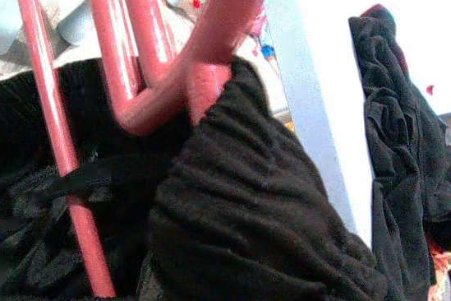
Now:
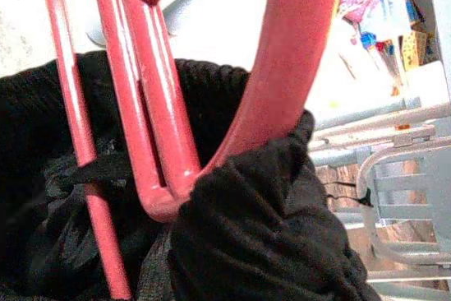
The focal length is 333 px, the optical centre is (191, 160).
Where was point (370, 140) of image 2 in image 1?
hidden
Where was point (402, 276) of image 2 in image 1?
hidden
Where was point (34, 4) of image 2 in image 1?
out of view
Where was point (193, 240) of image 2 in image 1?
on the gripper
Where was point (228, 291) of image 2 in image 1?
on the gripper
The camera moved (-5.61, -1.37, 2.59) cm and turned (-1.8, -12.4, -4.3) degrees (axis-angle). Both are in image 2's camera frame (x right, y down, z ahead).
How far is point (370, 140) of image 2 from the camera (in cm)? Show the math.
Match in image 1: hidden, so can't triangulate
Depth ≈ 74.6 cm
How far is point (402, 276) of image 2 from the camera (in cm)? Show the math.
Match in image 1: hidden, so can't triangulate
Depth ≈ 73.1 cm
